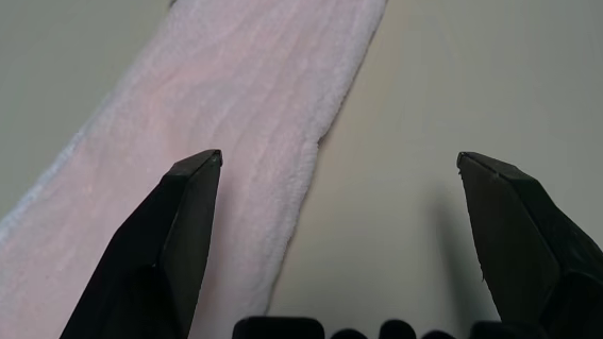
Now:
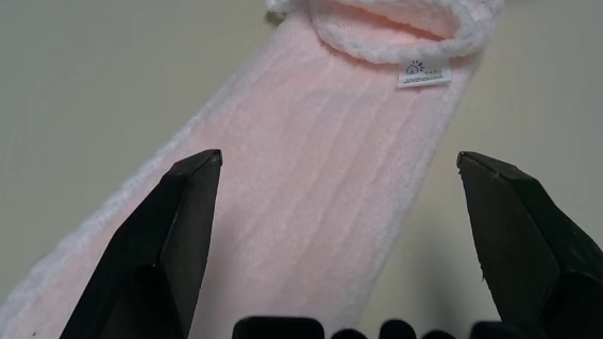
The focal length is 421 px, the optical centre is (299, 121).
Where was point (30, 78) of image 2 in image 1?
out of view
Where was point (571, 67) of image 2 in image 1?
[477, 30]
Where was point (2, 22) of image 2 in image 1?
out of view
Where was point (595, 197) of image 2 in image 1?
hidden
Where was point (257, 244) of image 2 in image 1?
hidden
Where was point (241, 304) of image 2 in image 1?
hidden
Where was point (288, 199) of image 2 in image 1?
hidden
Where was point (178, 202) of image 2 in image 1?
on the gripper
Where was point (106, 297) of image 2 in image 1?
on the gripper
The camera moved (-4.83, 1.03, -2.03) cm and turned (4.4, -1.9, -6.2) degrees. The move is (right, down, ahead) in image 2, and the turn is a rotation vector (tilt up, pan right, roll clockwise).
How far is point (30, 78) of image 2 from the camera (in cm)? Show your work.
Match in image 1: out of view, so can't triangulate
Estimated depth ≈ 30.0 cm
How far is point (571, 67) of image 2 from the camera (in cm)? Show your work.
Match in image 1: (477, 30)
Lens distortion: small
Without the rotation = (477, 30) rotated by (-4.4, 1.9, 6.2) degrees = (499, 83)
Parallax in x = 499 − 571 = -72 px
Pixels from centre = 499 − 299 = 200 px
Depth = (focal length × move right − pixels from centre × move ahead) ÷ parallax = (421 × (-4.83) − 200 × (-2.03)) ÷ (-72) = (-2033.43 − (-406)) ÷ (-72) = -1627.43 ÷ (-72) = 22.6 cm
